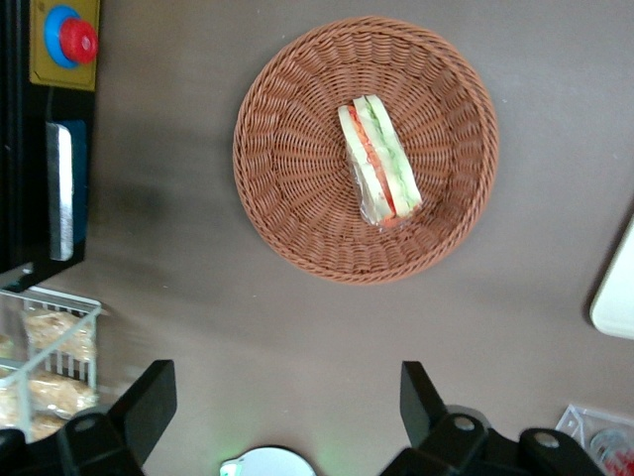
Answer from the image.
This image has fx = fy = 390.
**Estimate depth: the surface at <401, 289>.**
21 in.

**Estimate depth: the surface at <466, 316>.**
21 in.

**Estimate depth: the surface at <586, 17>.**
16 in.

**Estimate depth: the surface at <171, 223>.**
21 in.

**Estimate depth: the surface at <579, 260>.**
20 in.

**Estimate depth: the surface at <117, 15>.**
18 in.

